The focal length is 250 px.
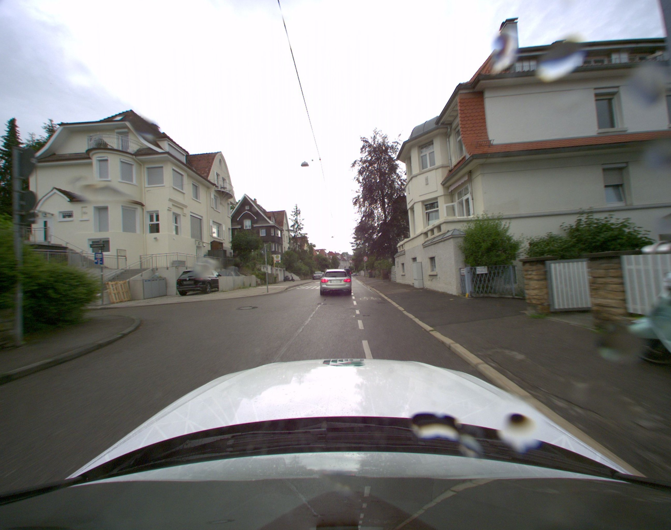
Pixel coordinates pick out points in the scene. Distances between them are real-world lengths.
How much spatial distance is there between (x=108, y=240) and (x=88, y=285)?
14892 millimetres

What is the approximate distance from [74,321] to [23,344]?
2640 mm

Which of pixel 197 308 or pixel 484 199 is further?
pixel 484 199

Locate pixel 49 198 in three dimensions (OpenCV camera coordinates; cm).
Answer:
(-2108, -466, 1818)

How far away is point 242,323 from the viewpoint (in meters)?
6.66

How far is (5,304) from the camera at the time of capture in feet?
15.1

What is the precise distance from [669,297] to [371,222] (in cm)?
2178

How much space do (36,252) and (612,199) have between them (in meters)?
19.0

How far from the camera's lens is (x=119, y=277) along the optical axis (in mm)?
16317

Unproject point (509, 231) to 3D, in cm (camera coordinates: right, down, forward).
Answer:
(707, -133, 1046)

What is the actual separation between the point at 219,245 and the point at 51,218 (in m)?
11.6

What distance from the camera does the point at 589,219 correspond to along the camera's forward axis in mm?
10366

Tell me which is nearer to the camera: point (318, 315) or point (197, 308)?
point (318, 315)

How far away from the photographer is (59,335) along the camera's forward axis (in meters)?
5.73

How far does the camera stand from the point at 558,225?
10402mm

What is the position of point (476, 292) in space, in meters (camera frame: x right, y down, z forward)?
(4.86, 1.03, 8.98)

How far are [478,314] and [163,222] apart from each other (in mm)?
22556

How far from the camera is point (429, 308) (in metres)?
7.94

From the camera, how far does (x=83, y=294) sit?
6.90 metres

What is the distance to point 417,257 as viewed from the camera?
14.4m

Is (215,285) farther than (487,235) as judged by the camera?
Yes

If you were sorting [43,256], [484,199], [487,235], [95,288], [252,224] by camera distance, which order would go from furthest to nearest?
[252,224] → [484,199] → [487,235] → [95,288] → [43,256]

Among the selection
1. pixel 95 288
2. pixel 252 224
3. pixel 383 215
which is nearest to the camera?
pixel 95 288
